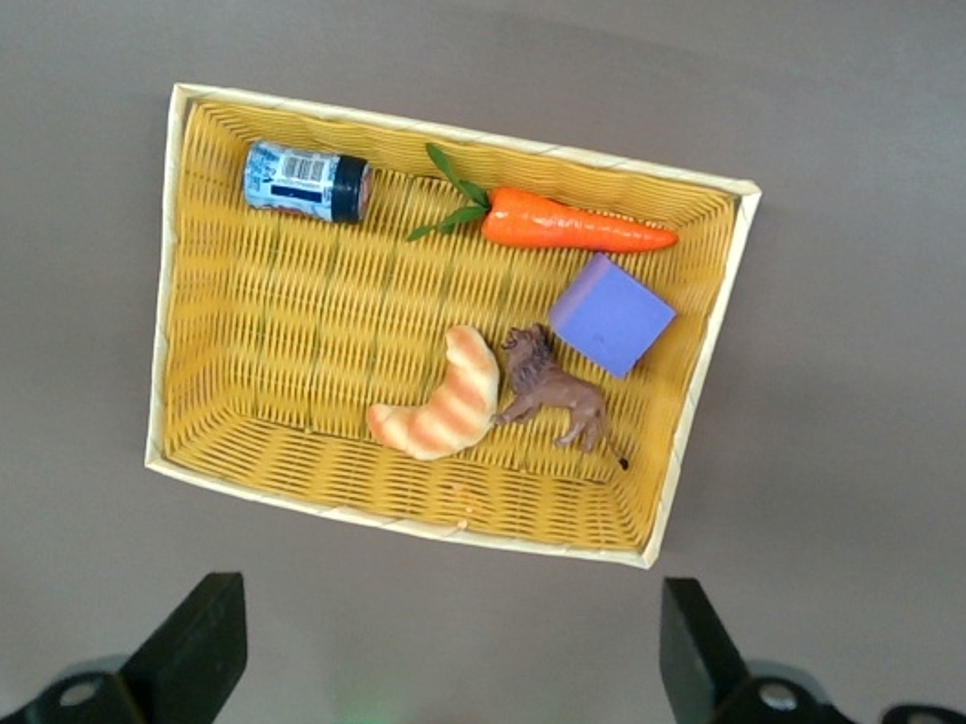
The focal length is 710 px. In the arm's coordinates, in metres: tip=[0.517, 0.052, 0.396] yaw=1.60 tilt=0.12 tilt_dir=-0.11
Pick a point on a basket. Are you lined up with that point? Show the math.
Basket: at (297, 322)
Spot straight below the gripper: (496, 296)
Gap right in the picture: about -0.157 m
Gap up in the picture: about -0.019 m
Picture right, in the arm's axes = (cos(yaw), sin(yaw)) = (cos(1.60), sin(1.60)) = (-0.029, 1.000)
Picture up, in the arm's axes = (-sin(yaw), cos(yaw)) = (-1.000, -0.029)
Move = gap right * picture right + gap up * picture up = -0.157 * (-0.029, 1.000) + (-0.019) * (-1.000, -0.029) = (0.024, -0.156) m
Goal = tip + move = (0.517, 0.052) + (0.024, -0.156) = (0.541, -0.104) m
Length of the move = sqrt(0.024^2 + (-0.156)^2) = 0.158 m
Lined up (within 0.02 m)? 0.158 >= 0.02, so no
